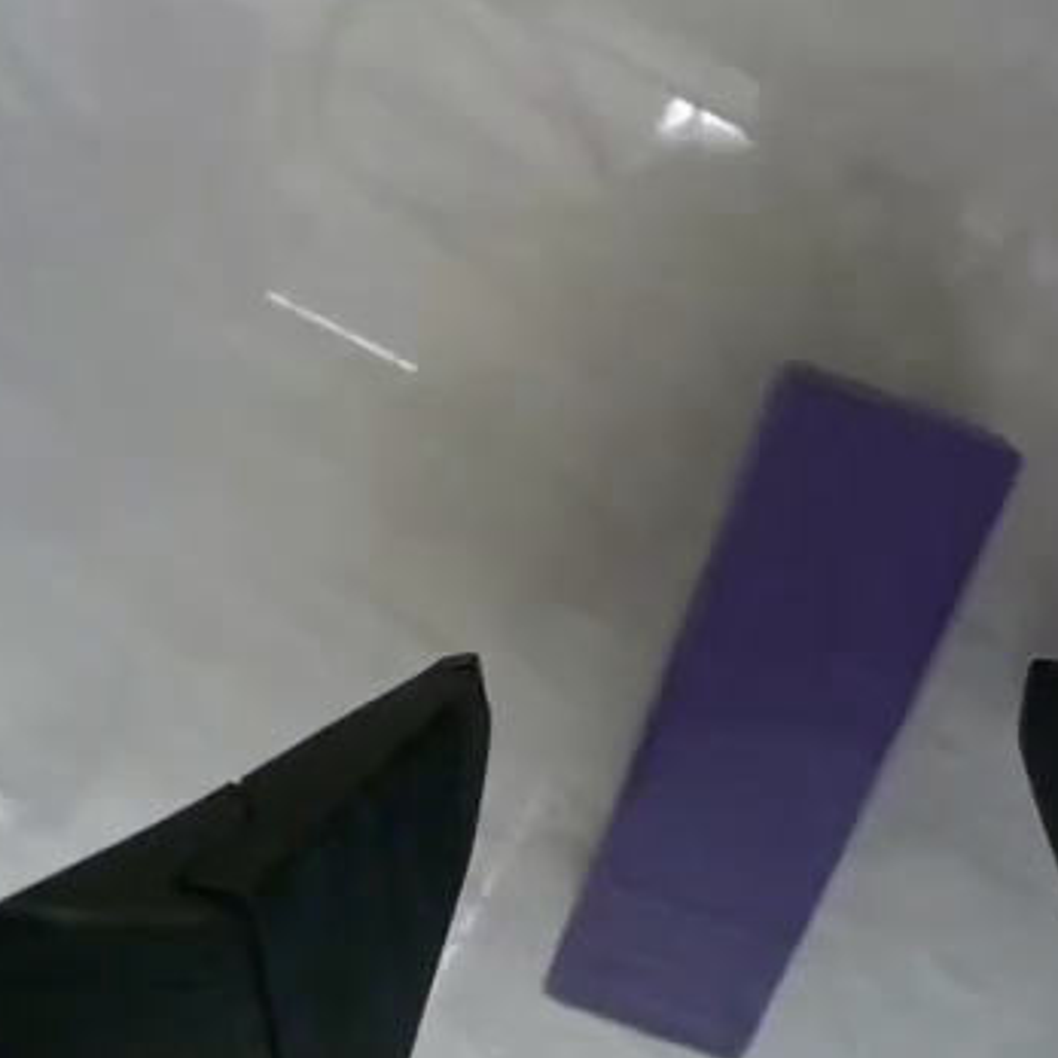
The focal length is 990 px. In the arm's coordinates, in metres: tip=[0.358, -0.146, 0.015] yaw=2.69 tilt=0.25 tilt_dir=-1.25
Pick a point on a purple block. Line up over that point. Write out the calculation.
Purple block: pixel (791, 708)
Where the gripper would land: (762, 700)
Gap right in the image ≈ 0.004 m
Gap up in the image ≈ 0.001 m
Image right, in the arm's axes = (cos(yaw), sin(yaw)) = (cos(2.69), sin(2.69)) = (-0.900, 0.436)
Image up, in the arm's axes = (-sin(yaw), cos(yaw)) = (-0.436, -0.900)
Move = gap right × image right + gap up × image up = 0.004 × (-0.900, 0.436) + 0.001 × (-0.436, -0.900) = (-0.004, 0.001) m
Target = tip + move = (0.358, -0.146) + (-0.004, 0.001) = (0.354, -0.145) m
Length of the move = √((-0.004)² + 0.001²) = 0.004 m
Already lined up (within 0.02 m)? 0.004 < 0.02, so yes
